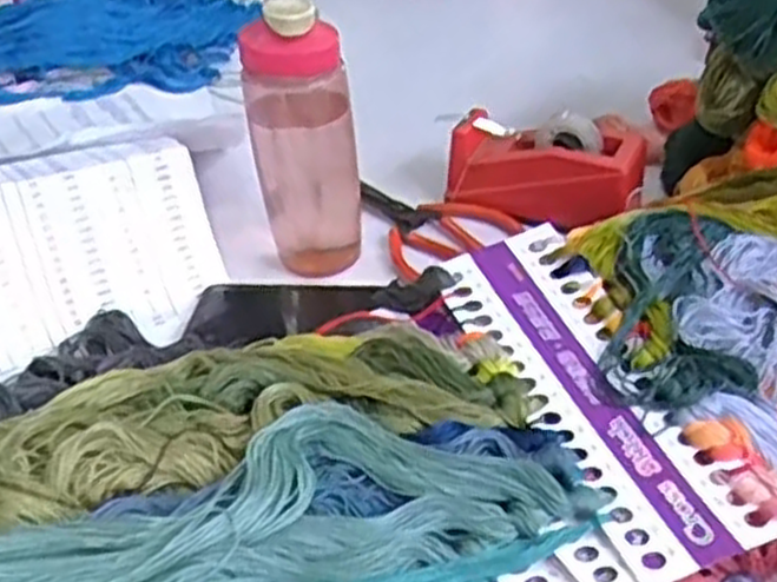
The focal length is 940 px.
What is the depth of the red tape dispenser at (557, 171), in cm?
73.2
